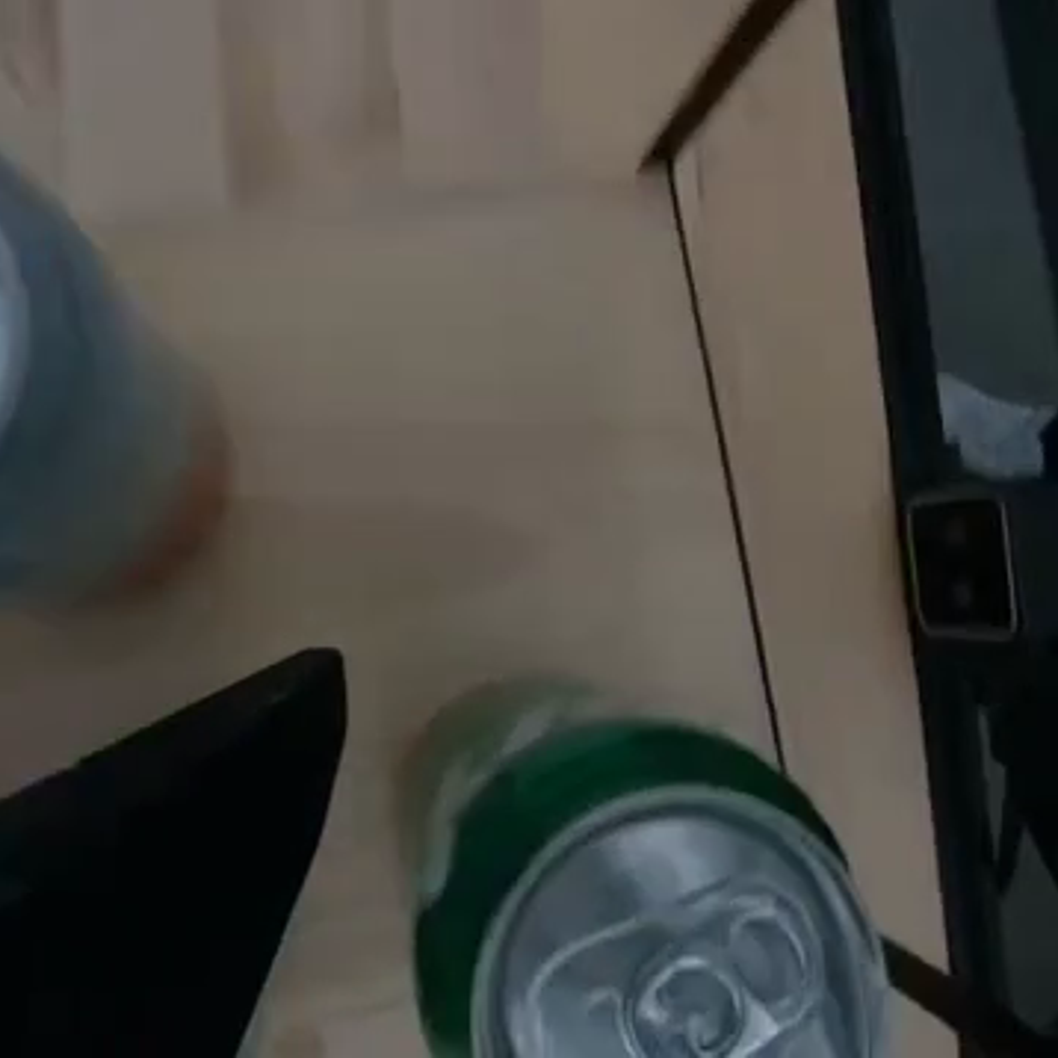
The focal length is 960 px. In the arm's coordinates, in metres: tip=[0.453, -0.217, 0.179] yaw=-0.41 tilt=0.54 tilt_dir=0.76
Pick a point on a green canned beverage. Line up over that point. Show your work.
Green canned beverage: pixel (642, 923)
Going straight down, the gripper lands at: (514, 688)
Gap right in the image ≈ -0.003 m
Gap up in the image ≈ -0.026 m
Image right, in the arm's axes = (cos(yaw), sin(yaw)) = (cos(-0.41), sin(-0.41)) = (0.917, -0.399)
Image up, in the arm's axes = (-sin(yaw), cos(yaw)) = (0.399, 0.917)
Move = gap right * image right + gap up * image up = -0.003 * (0.917, -0.399) + (-0.026) * (0.399, 0.917) = (-0.013, -0.023) m
Target = tip + move = (0.453, -0.217) + (-0.013, -0.023) = (0.440, -0.240) m
Distance to move = sqrt((-0.013)^2 + (-0.023)^2) = 0.026 m
Already lined up (within 0.02 m)? 0.026 >= 0.02, so no
